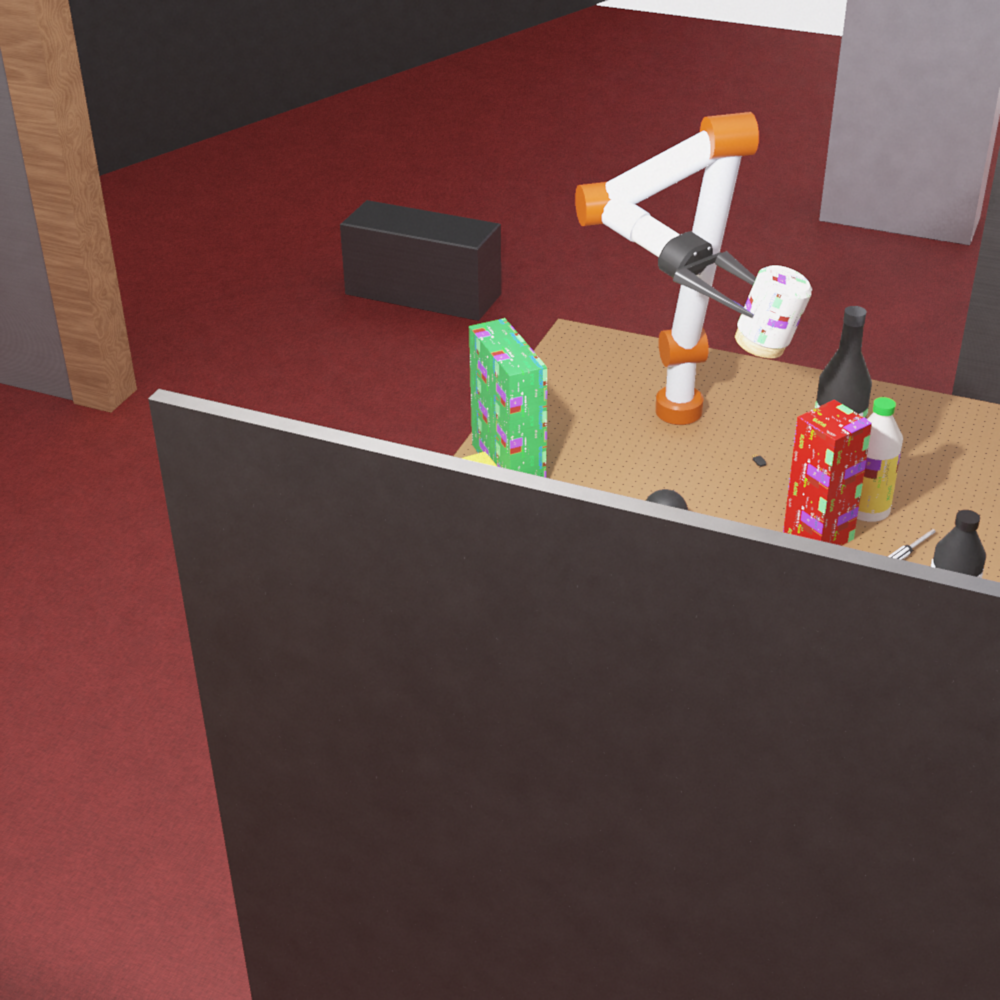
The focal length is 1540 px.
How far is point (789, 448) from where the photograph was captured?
2.43 metres

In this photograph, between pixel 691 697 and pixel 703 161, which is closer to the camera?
pixel 691 697

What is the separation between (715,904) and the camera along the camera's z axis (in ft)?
5.51

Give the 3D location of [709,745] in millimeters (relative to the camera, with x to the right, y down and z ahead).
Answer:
(210, 246, 1549)

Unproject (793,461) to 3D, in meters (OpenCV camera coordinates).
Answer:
(0.413, -0.054, 2.171)

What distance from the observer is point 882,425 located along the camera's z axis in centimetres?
219.1

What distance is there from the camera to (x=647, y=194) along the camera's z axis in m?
2.15

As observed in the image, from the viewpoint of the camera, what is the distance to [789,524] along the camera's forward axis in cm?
223.0

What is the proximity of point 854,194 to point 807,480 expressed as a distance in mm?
2824

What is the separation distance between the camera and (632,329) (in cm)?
431.7

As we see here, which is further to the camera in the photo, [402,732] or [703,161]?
[703,161]

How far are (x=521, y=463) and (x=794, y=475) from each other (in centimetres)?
40.2

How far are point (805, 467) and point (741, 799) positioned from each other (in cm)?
70.2

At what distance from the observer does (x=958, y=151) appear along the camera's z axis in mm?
4552

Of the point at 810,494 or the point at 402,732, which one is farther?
the point at 810,494

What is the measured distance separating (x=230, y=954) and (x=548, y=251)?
2643 mm

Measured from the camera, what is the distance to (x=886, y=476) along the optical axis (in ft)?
7.30
